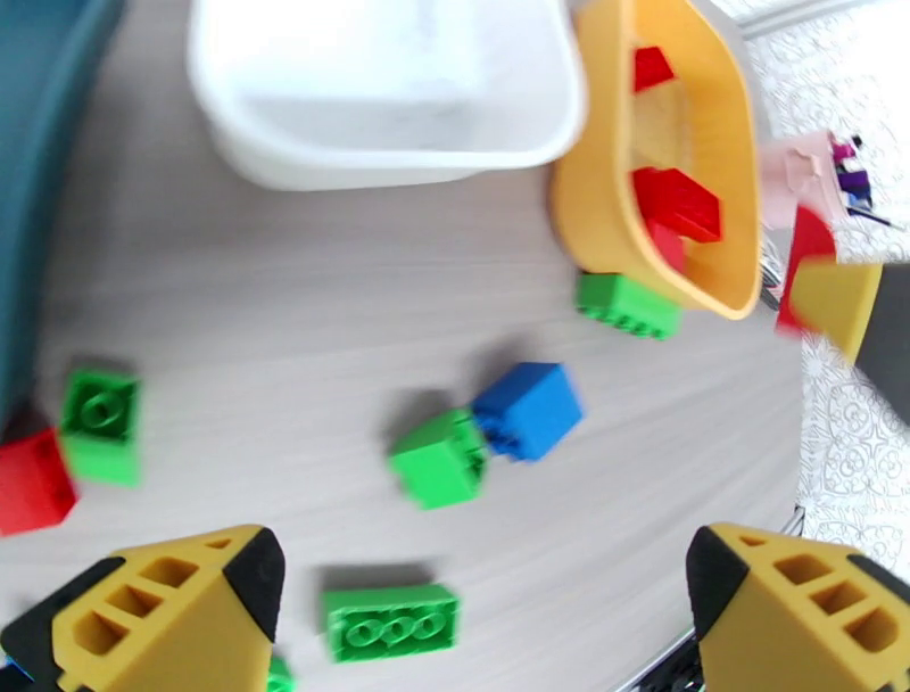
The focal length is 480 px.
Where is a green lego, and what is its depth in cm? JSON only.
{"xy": [440, 458], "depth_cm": 19.2}
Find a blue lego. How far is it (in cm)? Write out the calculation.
Position in the image: (532, 406)
Endpoints: (490, 443), (568, 379)
Apparent size = sqrt((568 - 490)**2 + (443 - 379)**2) = 101 px
Physical size ~ 4.8 cm
Distance = focal length * physical size / apparent size = 480 * 4.8 / 101 = 22.8 cm
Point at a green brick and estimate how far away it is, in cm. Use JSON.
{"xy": [374, 623], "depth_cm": 17.9}
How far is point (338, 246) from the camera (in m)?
0.200
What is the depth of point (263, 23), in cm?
17.3
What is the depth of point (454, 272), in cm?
23.3
